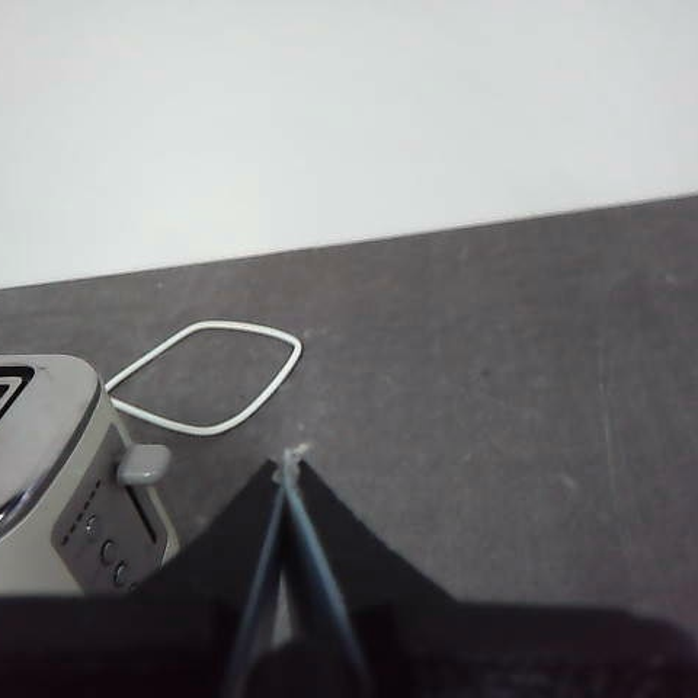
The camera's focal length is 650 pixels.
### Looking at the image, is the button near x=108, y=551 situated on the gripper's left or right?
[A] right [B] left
[B] left

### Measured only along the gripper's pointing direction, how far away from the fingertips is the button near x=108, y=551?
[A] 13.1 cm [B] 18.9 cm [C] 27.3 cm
[B] 18.9 cm

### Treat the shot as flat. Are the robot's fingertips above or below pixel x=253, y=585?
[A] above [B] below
[A] above

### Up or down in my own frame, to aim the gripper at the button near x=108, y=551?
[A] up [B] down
[B] down

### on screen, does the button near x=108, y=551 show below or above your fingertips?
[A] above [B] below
[B] below

